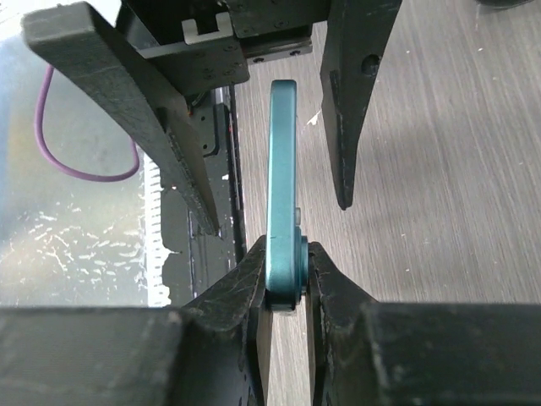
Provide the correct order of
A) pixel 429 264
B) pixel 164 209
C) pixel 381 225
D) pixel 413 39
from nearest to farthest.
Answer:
pixel 429 264 < pixel 381 225 < pixel 413 39 < pixel 164 209

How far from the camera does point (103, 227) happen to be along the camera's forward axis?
521 mm

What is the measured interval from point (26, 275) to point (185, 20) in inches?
21.70

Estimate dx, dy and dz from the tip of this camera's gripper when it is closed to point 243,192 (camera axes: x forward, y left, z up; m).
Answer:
(0.299, 0.041, 0.030)

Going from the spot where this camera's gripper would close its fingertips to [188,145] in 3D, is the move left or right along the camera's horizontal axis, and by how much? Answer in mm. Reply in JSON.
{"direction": "left", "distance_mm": 48}

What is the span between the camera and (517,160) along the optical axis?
0.329m

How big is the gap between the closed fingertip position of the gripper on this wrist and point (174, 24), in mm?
105

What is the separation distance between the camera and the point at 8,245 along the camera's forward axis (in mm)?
594

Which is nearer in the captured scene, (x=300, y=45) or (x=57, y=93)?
(x=300, y=45)

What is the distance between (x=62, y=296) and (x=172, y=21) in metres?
0.490

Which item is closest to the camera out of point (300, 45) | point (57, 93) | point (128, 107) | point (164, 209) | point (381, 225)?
point (128, 107)

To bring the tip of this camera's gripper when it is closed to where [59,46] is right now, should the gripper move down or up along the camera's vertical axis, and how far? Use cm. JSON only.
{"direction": "up", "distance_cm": 6.4}

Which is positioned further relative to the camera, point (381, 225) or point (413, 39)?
point (413, 39)

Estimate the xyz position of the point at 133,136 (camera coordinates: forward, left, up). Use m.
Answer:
(0.154, 0.056, 0.027)

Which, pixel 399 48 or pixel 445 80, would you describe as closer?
pixel 445 80

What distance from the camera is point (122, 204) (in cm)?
51.5

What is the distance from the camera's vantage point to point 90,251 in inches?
20.51

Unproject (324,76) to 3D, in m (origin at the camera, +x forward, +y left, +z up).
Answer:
(0.163, -0.024, 0.057)

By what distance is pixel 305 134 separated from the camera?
0.427 m

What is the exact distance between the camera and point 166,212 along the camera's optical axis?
0.480m

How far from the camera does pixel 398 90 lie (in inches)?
15.39

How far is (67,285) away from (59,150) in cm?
21.1

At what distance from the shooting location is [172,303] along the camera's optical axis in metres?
0.449

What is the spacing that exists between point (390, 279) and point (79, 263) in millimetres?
419

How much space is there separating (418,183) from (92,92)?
0.313m

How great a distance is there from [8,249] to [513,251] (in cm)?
68.5

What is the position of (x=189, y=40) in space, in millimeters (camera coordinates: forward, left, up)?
(157, 34, 69)
